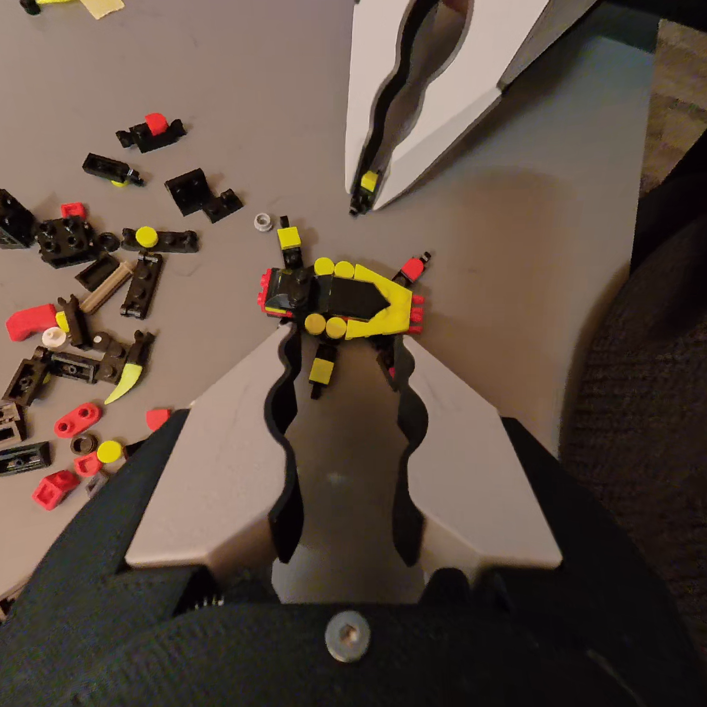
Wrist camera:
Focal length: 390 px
Q: the camera and pixel 262,671 more than 3 cm apart? Yes or no?
A: yes
Q: am i right that pixel 186,191 is further from camera than pixel 22,503
Yes or no?
A: yes
Q: Pixel 255,1 — depth? Answer in cm. Answer in a sentence.
A: Looking through the camera, pixel 255,1 is about 21.0 cm away.
Q: Camera-wise, pixel 164,246 or pixel 270,491, which is closer? Answer in a sentence.
A: Out of pixel 164,246 and pixel 270,491, closest to the camera is pixel 270,491.
Q: Give the depth of pixel 316,154 relative to the camera. Answer in cm. Answer in a sentence.
A: In this image, the depth of pixel 316,154 is roughly 19.1 cm.
Q: Measure pixel 186,191 to pixel 262,671, straight line. Answer in cm. Answer in a sentence.
A: As the crow flies, pixel 186,191 to pixel 262,671 is 17.4 cm.
